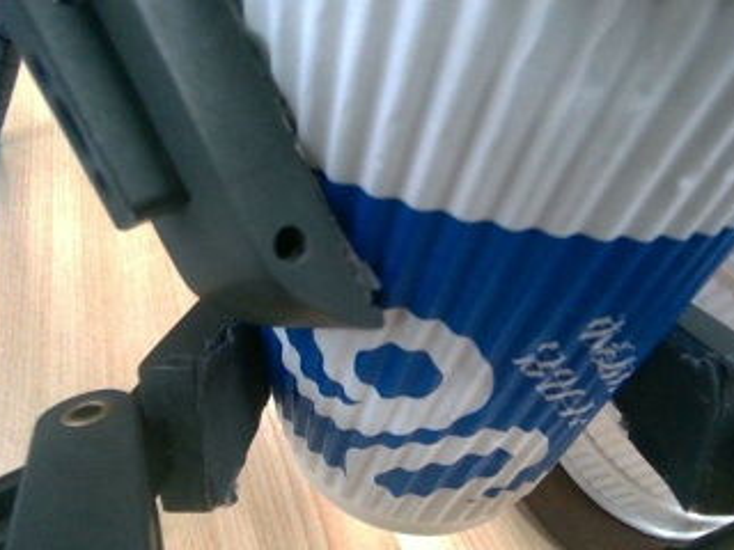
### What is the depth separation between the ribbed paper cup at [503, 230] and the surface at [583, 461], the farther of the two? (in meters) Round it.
0.10 metres behind.

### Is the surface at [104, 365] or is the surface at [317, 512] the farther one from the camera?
I'd go with the surface at [104, 365].

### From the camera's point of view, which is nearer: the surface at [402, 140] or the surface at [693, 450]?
Closer: the surface at [402, 140]

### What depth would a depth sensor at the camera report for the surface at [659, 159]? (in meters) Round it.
0.04 metres from the camera.

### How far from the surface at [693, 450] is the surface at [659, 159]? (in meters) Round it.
About 0.05 metres apart.

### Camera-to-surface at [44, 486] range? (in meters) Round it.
Somewhere near 0.05 metres.

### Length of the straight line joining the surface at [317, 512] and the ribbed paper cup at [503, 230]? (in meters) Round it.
It's about 0.13 metres.

